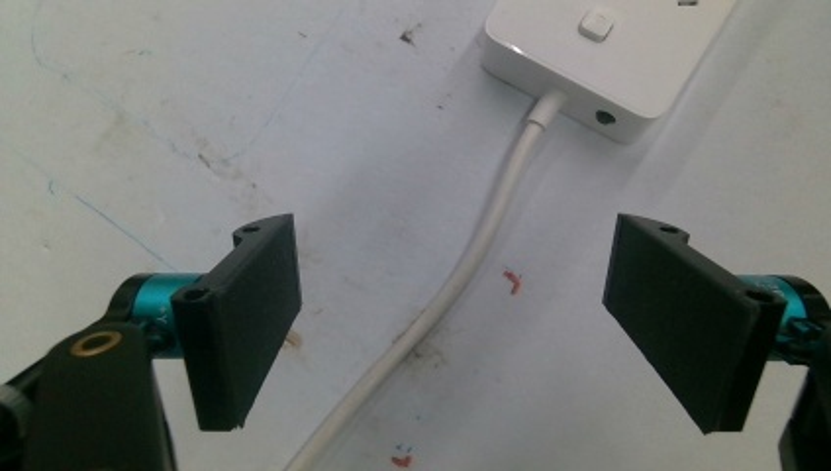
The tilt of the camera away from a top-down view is 11°.
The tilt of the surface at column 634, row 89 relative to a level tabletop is 1°.
